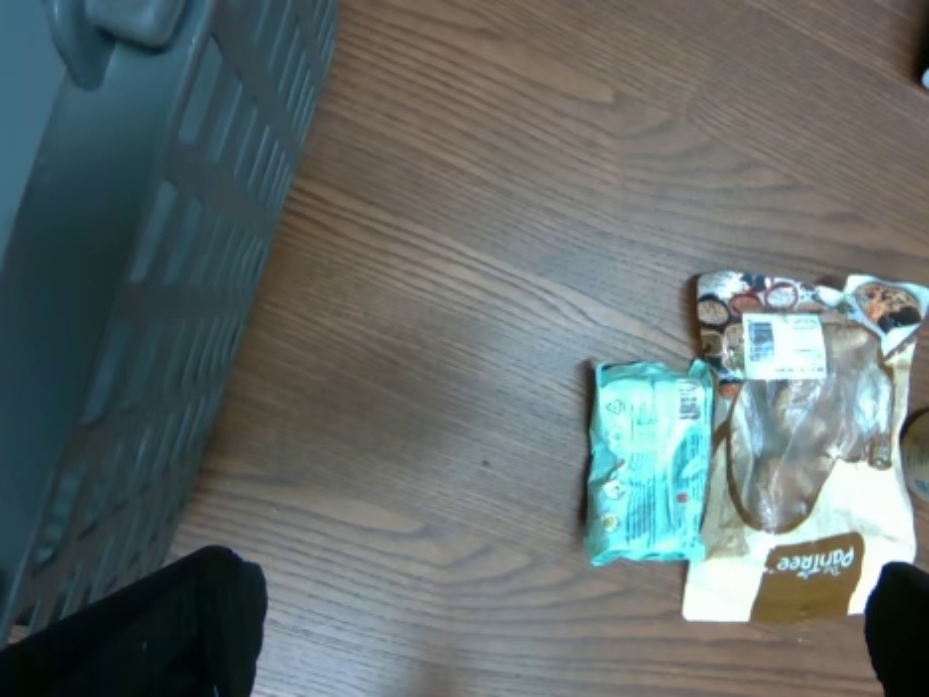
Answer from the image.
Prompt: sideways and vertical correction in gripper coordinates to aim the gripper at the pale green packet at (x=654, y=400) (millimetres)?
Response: right: 54 millimetres and down: 117 millimetres

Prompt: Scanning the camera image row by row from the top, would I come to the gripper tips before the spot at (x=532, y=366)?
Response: no

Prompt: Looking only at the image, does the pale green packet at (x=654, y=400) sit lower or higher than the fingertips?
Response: higher

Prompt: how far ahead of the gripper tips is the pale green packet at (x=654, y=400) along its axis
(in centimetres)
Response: about 26.2 centimetres

